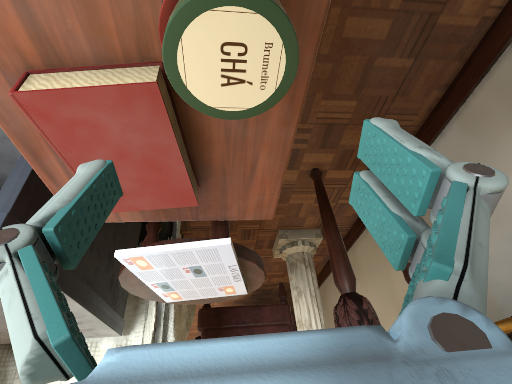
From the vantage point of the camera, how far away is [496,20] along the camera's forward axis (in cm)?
73.6

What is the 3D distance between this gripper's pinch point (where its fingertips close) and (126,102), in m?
0.204

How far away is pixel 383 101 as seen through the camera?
3.012ft

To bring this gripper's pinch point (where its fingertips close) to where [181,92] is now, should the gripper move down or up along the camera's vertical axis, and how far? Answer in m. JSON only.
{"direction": "up", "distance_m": 0.058}

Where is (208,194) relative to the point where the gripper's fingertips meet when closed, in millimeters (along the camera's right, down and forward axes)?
(-70, 12, 336)

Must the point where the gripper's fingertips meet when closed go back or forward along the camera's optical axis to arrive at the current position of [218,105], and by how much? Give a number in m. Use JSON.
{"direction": "forward", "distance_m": 0.067}

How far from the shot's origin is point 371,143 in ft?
0.387

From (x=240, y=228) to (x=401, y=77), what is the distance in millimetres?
978

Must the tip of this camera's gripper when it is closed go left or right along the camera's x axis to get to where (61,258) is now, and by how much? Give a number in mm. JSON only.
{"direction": "left", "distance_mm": 56}

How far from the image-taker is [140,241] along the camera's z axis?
1.130m

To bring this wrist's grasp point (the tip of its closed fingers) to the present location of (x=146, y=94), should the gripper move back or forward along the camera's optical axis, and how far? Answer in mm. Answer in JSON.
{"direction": "forward", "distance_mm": 141}

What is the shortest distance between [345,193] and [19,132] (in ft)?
3.924

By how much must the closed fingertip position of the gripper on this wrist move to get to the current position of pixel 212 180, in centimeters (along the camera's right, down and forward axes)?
(-6.0, -1.0, 30.9)

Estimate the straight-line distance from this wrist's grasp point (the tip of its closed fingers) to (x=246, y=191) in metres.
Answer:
0.338

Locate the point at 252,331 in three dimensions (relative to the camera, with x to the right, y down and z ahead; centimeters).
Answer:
(-2.3, 92.6, 188.7)

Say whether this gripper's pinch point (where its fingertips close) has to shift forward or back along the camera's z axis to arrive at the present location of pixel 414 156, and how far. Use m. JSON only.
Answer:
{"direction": "back", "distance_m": 0.038}

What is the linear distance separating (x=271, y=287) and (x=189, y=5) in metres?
2.282

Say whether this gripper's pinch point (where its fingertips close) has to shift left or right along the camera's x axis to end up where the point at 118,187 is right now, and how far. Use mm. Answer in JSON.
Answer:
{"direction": "left", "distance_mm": 55}

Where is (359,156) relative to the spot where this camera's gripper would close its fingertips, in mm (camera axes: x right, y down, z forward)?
(55, -8, 1)

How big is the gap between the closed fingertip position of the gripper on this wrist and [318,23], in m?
0.216
